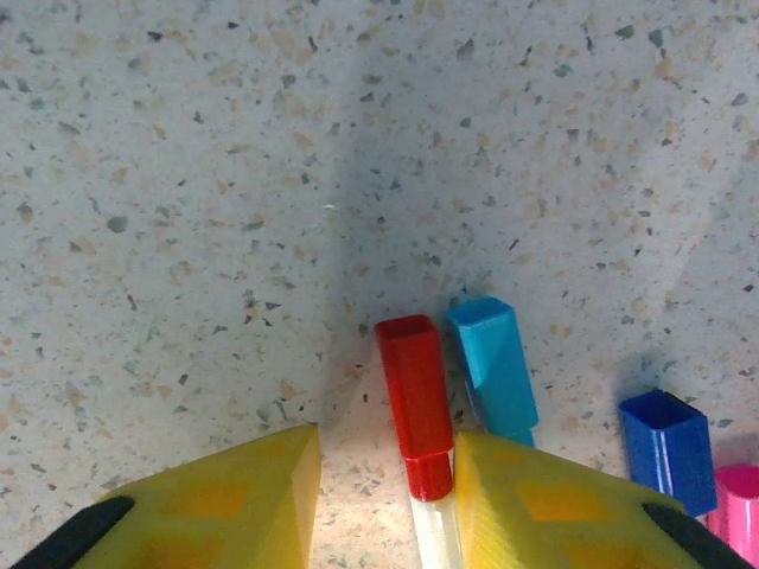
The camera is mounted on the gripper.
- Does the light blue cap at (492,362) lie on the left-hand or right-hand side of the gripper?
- right
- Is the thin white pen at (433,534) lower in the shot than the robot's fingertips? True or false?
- true
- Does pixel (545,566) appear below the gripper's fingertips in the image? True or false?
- true
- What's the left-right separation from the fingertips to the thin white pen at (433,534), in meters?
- 0.010 m right
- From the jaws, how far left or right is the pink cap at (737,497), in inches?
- 3.0 in right
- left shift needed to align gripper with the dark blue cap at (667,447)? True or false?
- false
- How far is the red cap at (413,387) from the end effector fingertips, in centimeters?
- 1.9 cm
